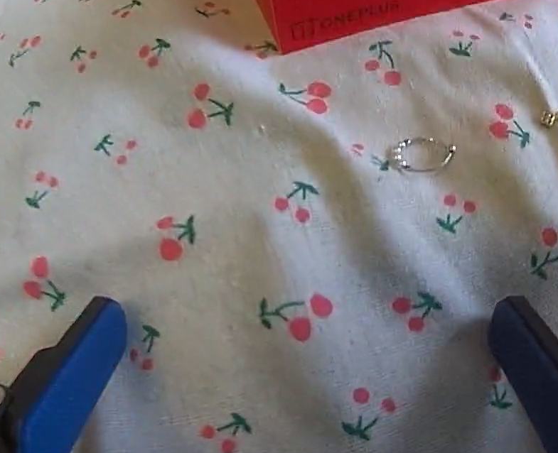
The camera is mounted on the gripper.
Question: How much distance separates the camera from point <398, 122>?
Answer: 128 mm

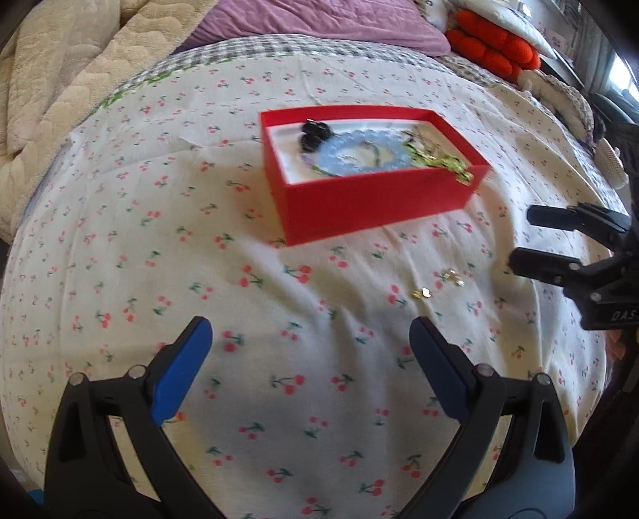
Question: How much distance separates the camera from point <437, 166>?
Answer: 149 mm

